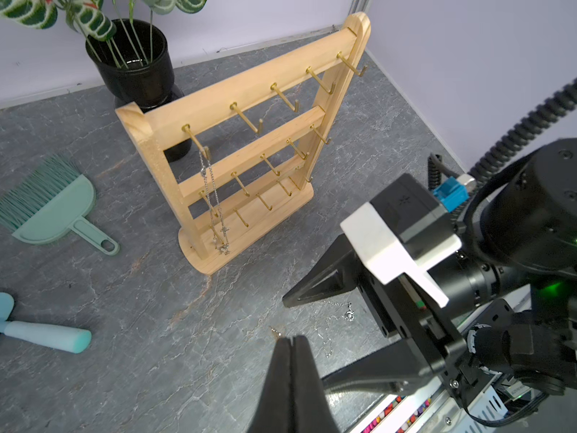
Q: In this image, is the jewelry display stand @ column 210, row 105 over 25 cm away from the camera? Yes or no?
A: No
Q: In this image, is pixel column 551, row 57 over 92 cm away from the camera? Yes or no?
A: No
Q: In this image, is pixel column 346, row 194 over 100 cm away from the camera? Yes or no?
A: No
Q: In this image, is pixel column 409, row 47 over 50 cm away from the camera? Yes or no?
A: Yes
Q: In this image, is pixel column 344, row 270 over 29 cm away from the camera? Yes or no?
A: No
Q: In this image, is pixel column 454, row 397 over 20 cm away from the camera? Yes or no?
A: Yes
